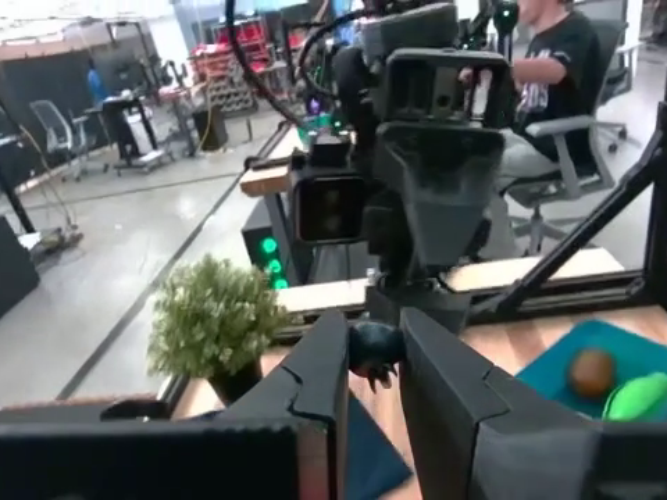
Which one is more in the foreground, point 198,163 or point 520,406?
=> point 520,406
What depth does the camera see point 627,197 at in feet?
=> 1.9 feet
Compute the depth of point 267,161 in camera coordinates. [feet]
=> 6.2 feet
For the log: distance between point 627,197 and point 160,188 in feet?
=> 16.8 feet
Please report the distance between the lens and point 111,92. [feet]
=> 17.6 feet
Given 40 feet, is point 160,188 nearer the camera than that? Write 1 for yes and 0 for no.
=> 1
